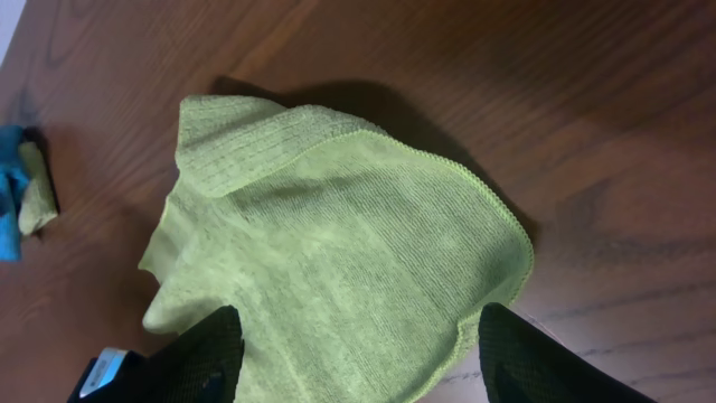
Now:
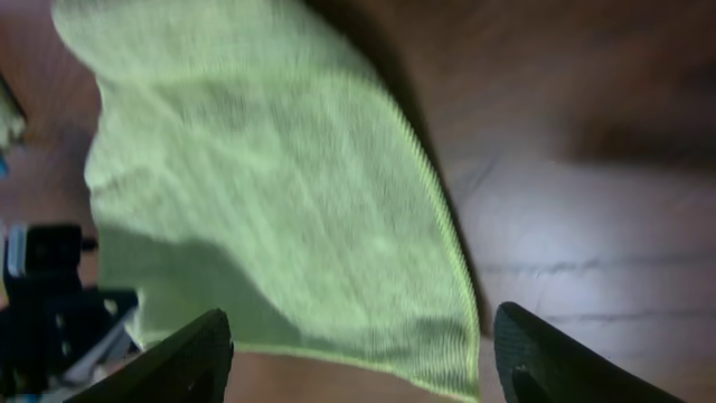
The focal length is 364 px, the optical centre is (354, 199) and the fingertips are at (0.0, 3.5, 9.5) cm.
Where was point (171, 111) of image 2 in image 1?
[238, 218]
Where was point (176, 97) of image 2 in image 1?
[241, 201]
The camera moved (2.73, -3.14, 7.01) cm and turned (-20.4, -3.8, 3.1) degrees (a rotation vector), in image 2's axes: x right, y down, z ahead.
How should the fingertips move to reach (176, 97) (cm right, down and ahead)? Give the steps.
Same point in image 1: (241, 201)
Lens distortion: small
With the camera's turn undone = (241, 201) rotated by (20.4, 3.8, -3.1) degrees = (258, 73)
Shift in x = 258 - 176 = 82 px
Pixels from centre = 258 - 354 = -96 px
Depth = (focal length * move right - pixels from centre * move ahead) / shift = (364 * 2.73 - (-96) * 7.01) / 82 = (993.72 - (-672.96)) / 82 = 1666.68 / 82 = 20.3 cm
Right of the camera = (x - centre x) * depth / focal length = (176 - 354) * 20.3 / 364 = -9.9 cm
Down from the camera = (y - centre y) * depth / focal length = (97 - 199) * 20.3 / 364 = -5.7 cm
Offset = (right, down, depth) - fingertips = (-9.9, -5.7, 20.3) - (0.0, 3.5, 9.5) = (-9.9, -9.2, 10.8) cm
Between the fingers? no
